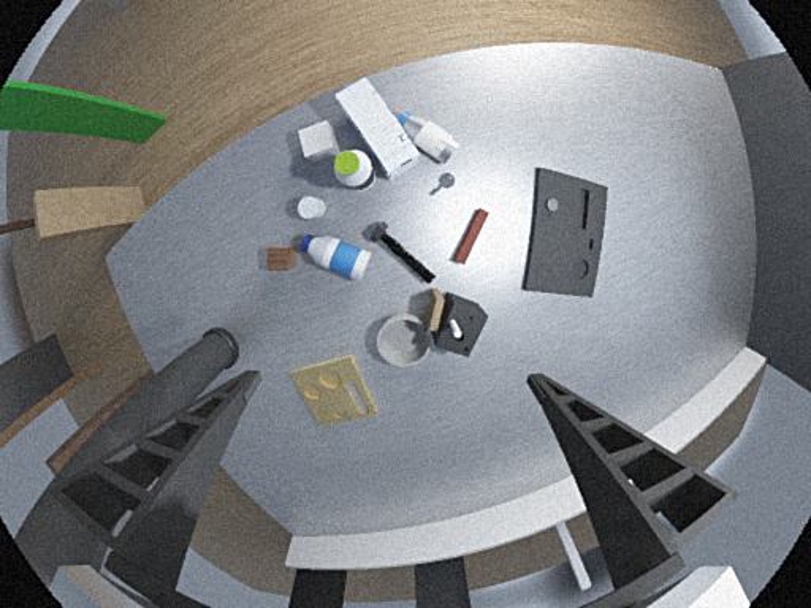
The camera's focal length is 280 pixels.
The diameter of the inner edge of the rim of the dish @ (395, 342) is 0.081 m.
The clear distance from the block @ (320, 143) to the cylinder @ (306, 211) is 0.062 m.
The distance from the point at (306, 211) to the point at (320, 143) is 0.106 m.
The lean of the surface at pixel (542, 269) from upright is 90°.
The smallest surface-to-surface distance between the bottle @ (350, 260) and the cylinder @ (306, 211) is 0.024 m.
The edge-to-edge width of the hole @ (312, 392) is 0.035 m.
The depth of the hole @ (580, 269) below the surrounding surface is 0.009 m.
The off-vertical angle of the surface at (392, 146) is 90°.
